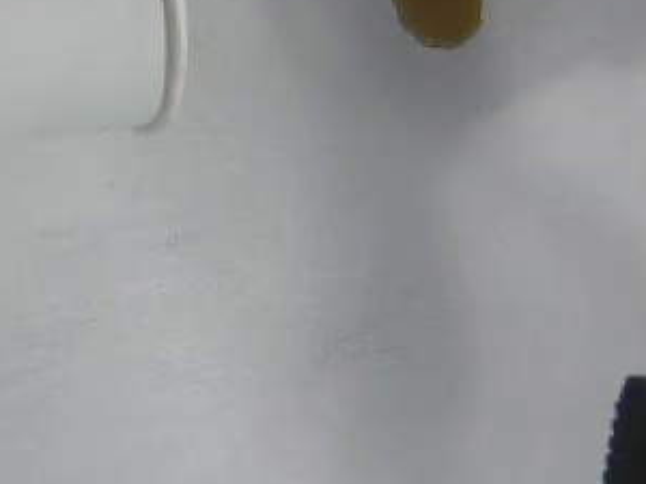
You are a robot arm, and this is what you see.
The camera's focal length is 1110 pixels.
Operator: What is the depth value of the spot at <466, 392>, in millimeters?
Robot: 339 millimeters.
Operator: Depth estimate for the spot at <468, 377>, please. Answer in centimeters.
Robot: 33.9 centimeters.
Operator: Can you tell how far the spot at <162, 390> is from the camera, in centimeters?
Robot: 27.8 centimeters.
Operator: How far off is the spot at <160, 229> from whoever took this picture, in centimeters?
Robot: 26.8 centimeters.
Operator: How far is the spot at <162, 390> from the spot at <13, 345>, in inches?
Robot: 1.7 inches.
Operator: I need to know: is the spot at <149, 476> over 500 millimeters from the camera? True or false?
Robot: False.
